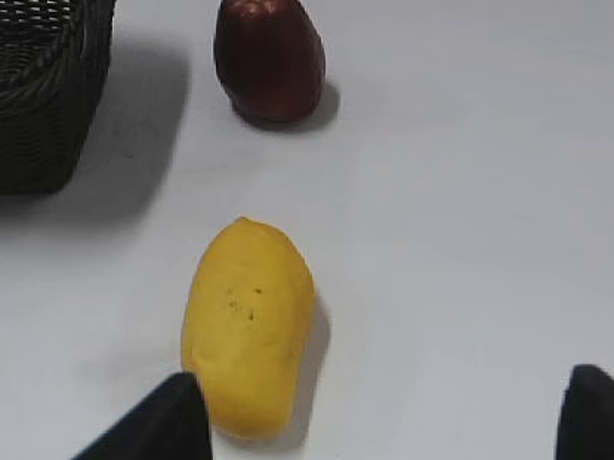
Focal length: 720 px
Question: Does the mango measure less than 5 cm from side to side?
Options: Yes | No
Answer: No

Question: How long is the mango at its longest point?
Options: 2.9 cm | 10.9 cm | 1.5 cm | 5.6 cm
Answer: 10.9 cm

Question: Which one's nearer, the mango or the white worktop?
Options: the white worktop | the mango
Answer: the mango

Question: Range to the dark red fruit?
Options: 46.8 cm | 105.7 cm | 31.1 cm | 70.3 cm
Answer: 46.8 cm

